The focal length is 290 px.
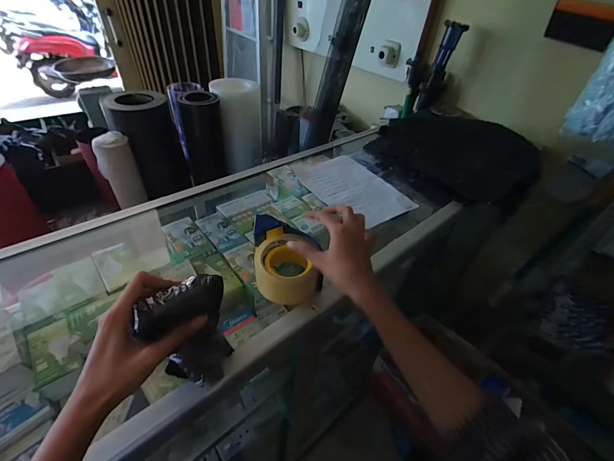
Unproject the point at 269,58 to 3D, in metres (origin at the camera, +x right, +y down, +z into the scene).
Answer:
(-0.221, -1.019, 1.750)

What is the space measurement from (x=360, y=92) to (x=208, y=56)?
1585mm

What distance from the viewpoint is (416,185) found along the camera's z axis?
832 mm

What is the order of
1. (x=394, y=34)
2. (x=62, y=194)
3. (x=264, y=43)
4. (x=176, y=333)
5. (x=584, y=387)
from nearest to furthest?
1. (x=176, y=333)
2. (x=584, y=387)
3. (x=394, y=34)
4. (x=62, y=194)
5. (x=264, y=43)

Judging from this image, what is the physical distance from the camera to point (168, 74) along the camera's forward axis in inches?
87.79

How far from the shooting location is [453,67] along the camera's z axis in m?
1.157

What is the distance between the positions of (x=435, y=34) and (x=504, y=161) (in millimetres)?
723

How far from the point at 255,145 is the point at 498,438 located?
1600 millimetres

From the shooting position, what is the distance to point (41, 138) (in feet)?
4.665

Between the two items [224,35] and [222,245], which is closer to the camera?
[222,245]

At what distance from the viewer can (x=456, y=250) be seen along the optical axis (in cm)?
130.9

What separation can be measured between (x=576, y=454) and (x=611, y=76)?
1.208 m

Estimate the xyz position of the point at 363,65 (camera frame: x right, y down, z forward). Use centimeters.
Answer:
(25.9, -75.6, 135.6)

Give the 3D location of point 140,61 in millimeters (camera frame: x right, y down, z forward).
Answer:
(-1157, -1175, 2052)

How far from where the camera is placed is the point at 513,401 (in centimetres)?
76.4

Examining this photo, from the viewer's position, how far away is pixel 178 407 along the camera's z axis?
324 mm

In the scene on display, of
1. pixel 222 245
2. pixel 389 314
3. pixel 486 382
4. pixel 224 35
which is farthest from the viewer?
pixel 224 35

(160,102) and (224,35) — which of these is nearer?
(160,102)

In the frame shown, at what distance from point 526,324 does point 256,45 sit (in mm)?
1870

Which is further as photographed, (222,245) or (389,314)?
(222,245)

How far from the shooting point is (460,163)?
2.439ft

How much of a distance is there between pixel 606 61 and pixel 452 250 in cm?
77.9

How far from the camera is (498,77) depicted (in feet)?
3.594
